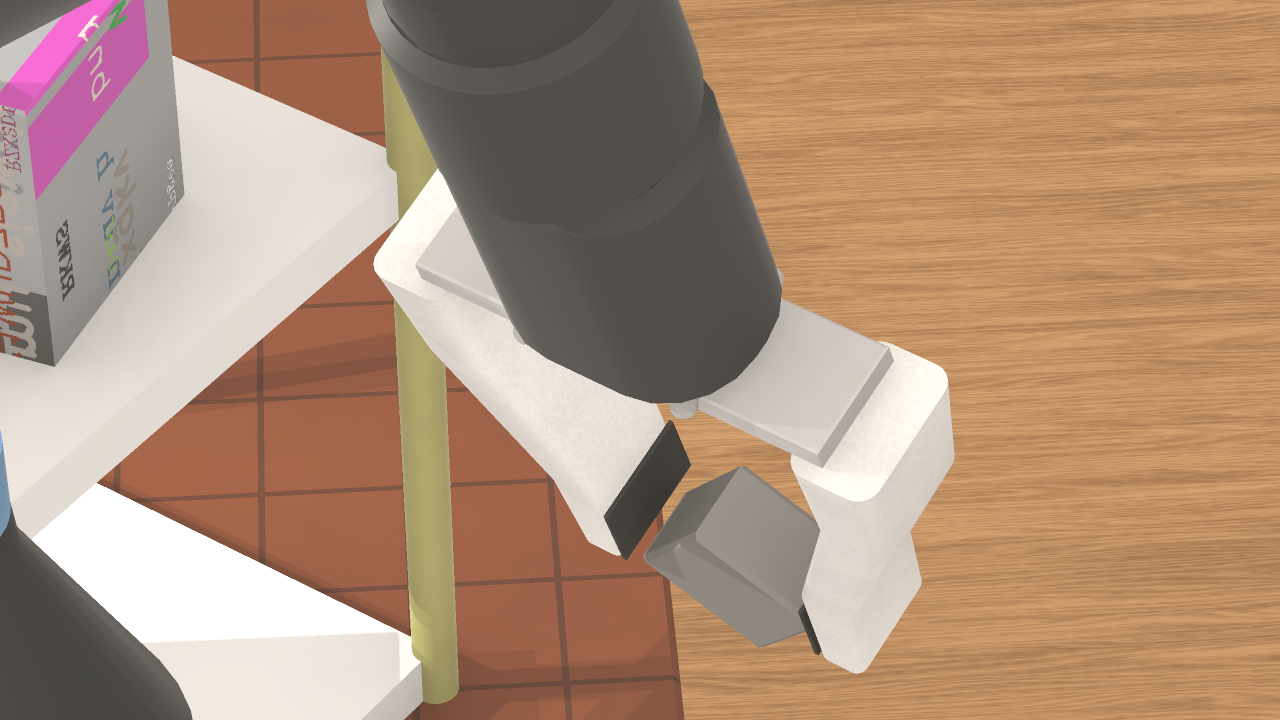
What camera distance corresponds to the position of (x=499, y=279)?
0.799 metres

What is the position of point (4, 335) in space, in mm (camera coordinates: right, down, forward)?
(-143, -5, 1040)

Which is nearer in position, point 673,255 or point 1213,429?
point 673,255

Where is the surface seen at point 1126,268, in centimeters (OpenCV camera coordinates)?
(29.2, -5.5, 278.0)

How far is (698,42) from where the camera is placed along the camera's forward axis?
2.952 m

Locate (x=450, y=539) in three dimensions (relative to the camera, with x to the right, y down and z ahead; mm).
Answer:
(-48, 45, 1175)

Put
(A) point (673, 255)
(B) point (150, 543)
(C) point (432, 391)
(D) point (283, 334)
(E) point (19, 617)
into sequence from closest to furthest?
(A) point (673, 255) < (E) point (19, 617) < (C) point (432, 391) < (B) point (150, 543) < (D) point (283, 334)

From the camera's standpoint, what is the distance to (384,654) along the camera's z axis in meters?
1.202

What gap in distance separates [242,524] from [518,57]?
556 mm

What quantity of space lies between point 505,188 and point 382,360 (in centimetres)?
56.7

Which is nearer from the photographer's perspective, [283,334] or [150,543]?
[150,543]

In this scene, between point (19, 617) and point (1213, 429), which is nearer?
point (19, 617)

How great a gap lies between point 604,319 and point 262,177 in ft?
1.053

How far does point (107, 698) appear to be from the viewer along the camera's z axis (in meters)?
0.847

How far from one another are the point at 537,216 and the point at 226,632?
47.3 centimetres

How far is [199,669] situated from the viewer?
47.15 inches

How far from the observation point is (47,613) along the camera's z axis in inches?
32.96

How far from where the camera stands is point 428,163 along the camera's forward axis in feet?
3.587

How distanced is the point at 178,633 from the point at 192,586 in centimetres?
1.8

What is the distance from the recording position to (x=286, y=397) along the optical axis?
1.300 meters

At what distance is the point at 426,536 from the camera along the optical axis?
116.9 centimetres

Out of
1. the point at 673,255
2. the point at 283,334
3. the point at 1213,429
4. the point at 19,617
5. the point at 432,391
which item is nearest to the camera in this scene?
the point at 673,255

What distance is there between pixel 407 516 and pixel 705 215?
41.1 centimetres
